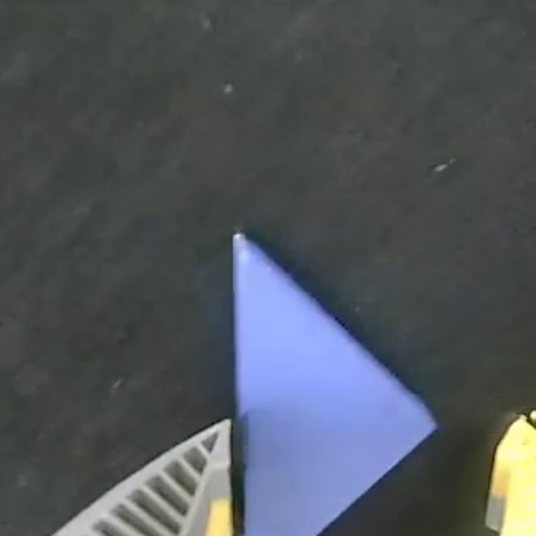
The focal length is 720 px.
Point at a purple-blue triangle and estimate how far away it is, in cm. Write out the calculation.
Position in the image: (331, 421)
Endpoints: (239, 415), (426, 411)
Size in the image = sqrt((426 - 239)**2 + (415 - 411)**2) = 187 px
True size ~ 3.3 cm
Distance from the camera = focal length * true size / size in the image = 720 * 3.3 / 187 = 12.7 cm
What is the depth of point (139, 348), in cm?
12.1
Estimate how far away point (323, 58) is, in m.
0.108
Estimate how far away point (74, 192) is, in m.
0.111
